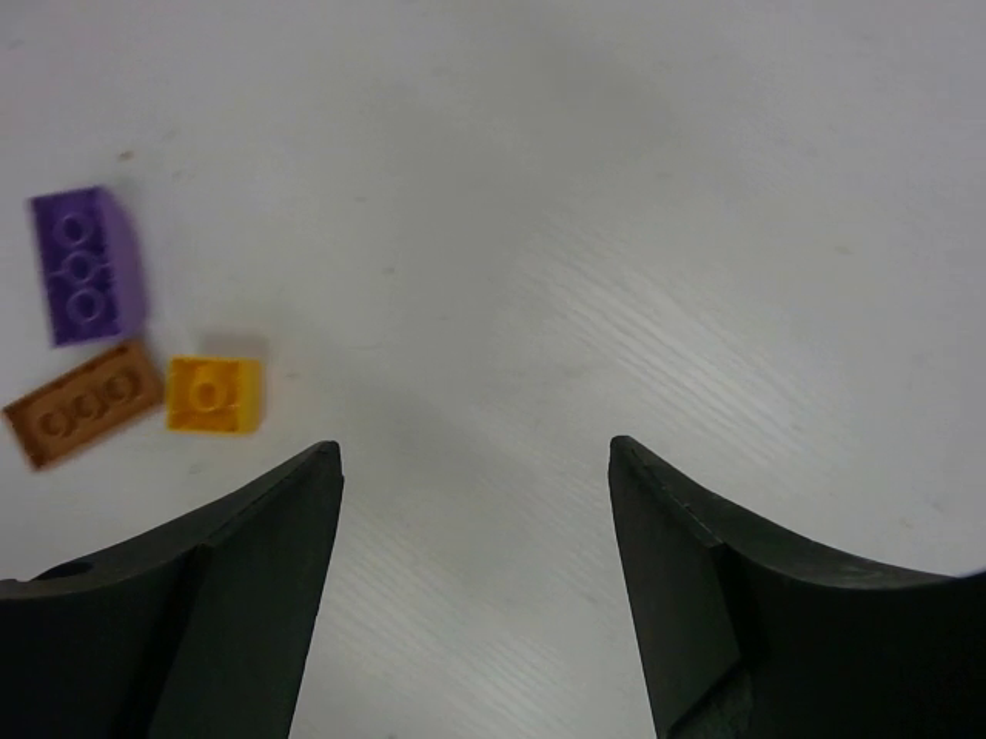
Input: In a sideways sweep starting at the far left edge of the camera view, does the gripper line up with the orange brick at (114,388) before or after its current spot?
Output: before
Input: Splitting the image down the middle, would the left piece hold more or less of the purple brick at (87,245) than the right piece?
Output: more
